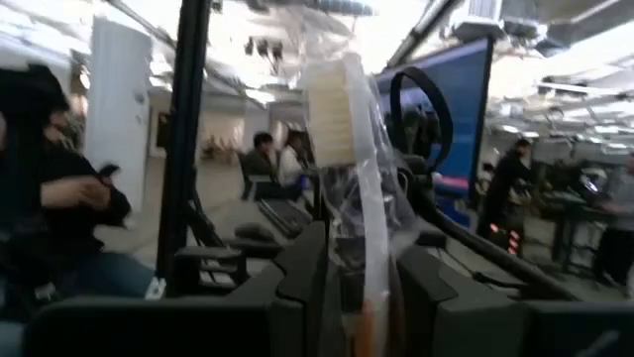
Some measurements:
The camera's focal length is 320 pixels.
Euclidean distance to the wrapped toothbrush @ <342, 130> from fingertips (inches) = 1.4
